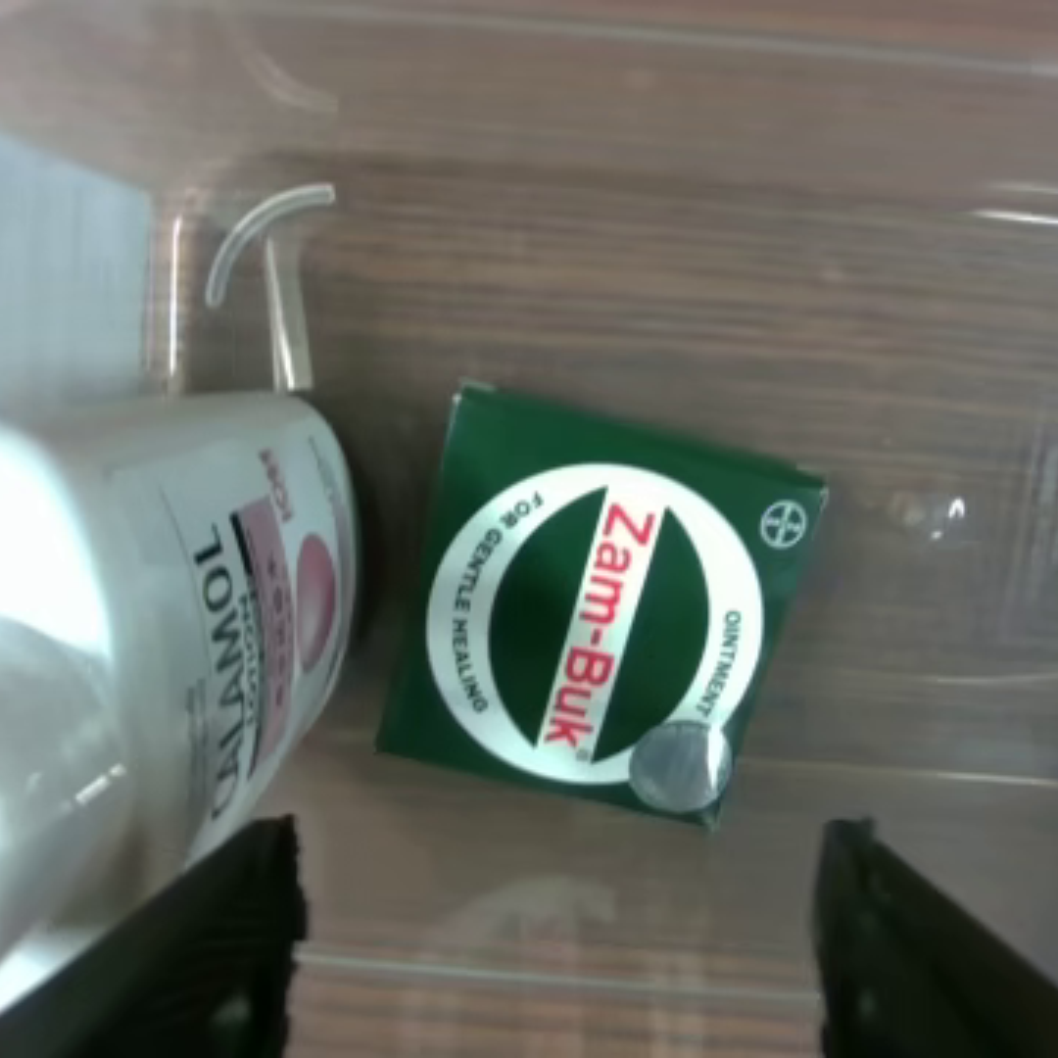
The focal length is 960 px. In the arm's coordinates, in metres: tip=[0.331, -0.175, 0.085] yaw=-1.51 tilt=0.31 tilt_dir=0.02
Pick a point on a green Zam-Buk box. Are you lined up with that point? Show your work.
Green Zam-Buk box: pixel (624, 533)
Where the gripper would land: (552, 670)
Error right in the picture ~ 0.012 m
Error up in the picture ~ 0.024 m
Picture right, in the arm's axes = (cos(yaw), sin(yaw)) = (cos(-1.51), sin(-1.51)) = (0.061, -0.998)
Picture up, in the arm's axes = (-sin(yaw), cos(yaw)) = (0.998, 0.061)
Move = error right * picture right + error up * picture up = 0.012 * (0.061, -0.998) + 0.024 * (0.998, 0.061) = (0.025, -0.011) m
Target = tip + move = (0.331, -0.175) + (0.025, -0.011) = (0.356, -0.186) m
Distance to move = sqrt(0.025**2 + (-0.011)**2) = 0.027 m
Lined up (within 0.02 m)? 0.027 >= 0.02, so no
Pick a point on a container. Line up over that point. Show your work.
Container: pixel (1035, 260)
Where the gripper would land: (552, 670)
Error right in the picture ~ 0.092 m
Error up in the picture ~ 0.073 m
Picture right, in the arm's axes = (cos(yaw), sin(yaw)) = (cos(-1.51), sin(-1.51)) = (0.061, -0.998)
Picture up, in the arm's axes = (-sin(yaw), cos(yaw)) = (0.998, 0.061)
Move = error right * picture right + error up * picture up = 0.092 * (0.061, -0.998) + 0.073 * (0.998, 0.061) = (0.078, -0.087) m
Target = tip + move = (0.331, -0.175) + (0.078, -0.087) = (0.409, -0.262) m
Distance to move = sqrt(0.078**2 + (-0.087)**2) = 0.117 m
Lined up before moving (within 0.02 m)? 0.117 >= 0.02, so no
